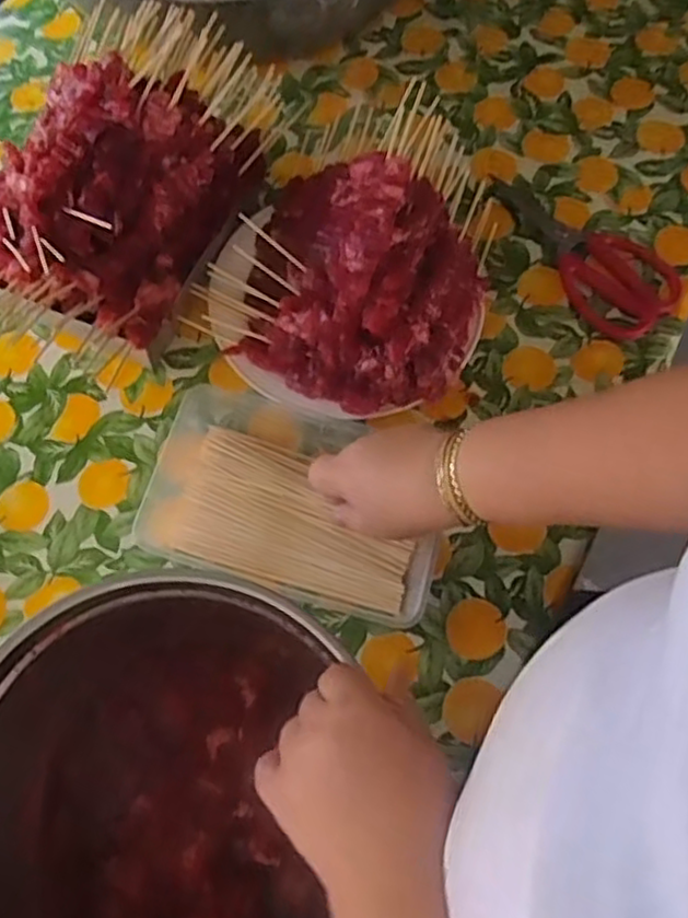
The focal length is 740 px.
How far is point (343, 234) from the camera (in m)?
0.617
